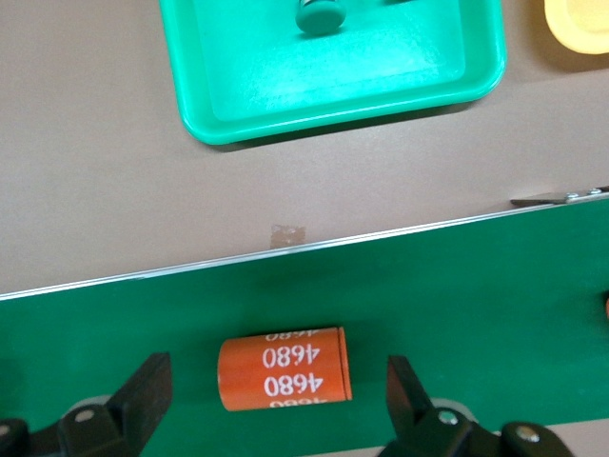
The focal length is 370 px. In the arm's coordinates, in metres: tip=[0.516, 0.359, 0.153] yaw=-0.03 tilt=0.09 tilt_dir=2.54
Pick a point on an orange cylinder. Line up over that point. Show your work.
Orange cylinder: at (284, 368)
Spot straight below the gripper: (300, 307)
Error right in the image: about -0.007 m
Error up in the image: about -0.027 m
Image right, in the arm's axes = (cos(yaw), sin(yaw)) = (cos(-0.03), sin(-0.03)) = (1.000, -0.030)
Image up, in the arm's axes = (-sin(yaw), cos(yaw)) = (0.030, 1.000)
Move = error right * image right + error up * image up = -0.007 * (1.000, -0.030) + (-0.027) * (0.030, 1.000) = (-0.008, -0.027) m
Goal = tip + move = (0.516, 0.359) + (-0.008, -0.027) = (0.508, 0.332) m
Length of the move = sqrt((-0.008)^2 + (-0.027)^2) = 0.028 m
Lined up already (within 0.02 m)? 0.028 >= 0.02, so no
